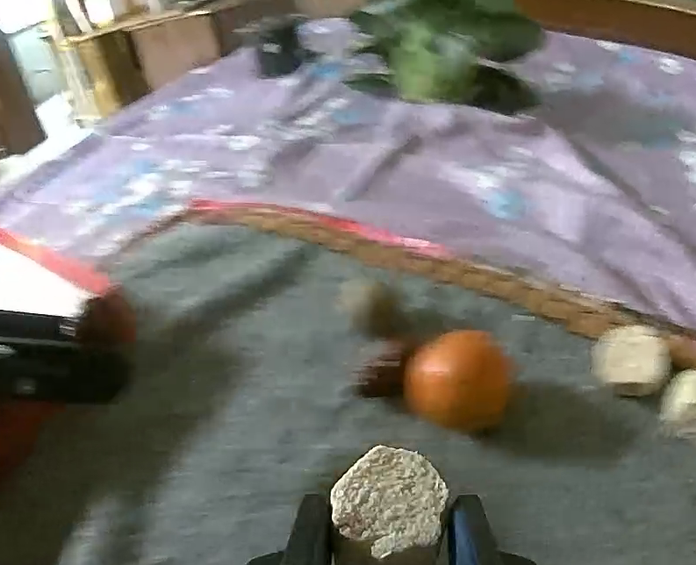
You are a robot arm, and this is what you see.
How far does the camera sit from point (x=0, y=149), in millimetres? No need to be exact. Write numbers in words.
Three thousand two hundred ninety-one millimetres

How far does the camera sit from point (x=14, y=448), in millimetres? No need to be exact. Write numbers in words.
One hundred ninety-six millimetres

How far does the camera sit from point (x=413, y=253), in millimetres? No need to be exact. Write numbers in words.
Two hundred fifty-one millimetres

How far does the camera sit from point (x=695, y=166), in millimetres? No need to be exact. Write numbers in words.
Three hundred five millimetres

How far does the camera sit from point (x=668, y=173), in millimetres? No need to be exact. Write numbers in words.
Three hundred one millimetres

